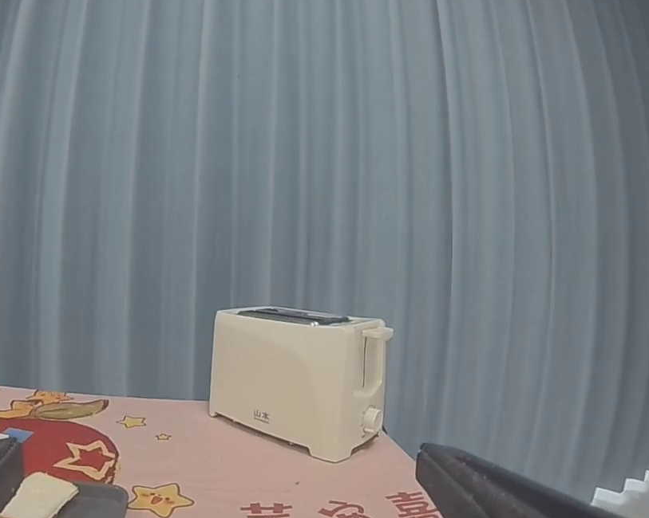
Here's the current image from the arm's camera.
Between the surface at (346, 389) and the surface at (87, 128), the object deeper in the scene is the surface at (87, 128).
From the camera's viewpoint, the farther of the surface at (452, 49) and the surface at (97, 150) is the surface at (452, 49).
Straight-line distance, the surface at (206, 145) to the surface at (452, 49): 88cm.
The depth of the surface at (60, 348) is 98cm.
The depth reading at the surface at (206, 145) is 109cm.
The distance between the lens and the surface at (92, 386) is 102cm.
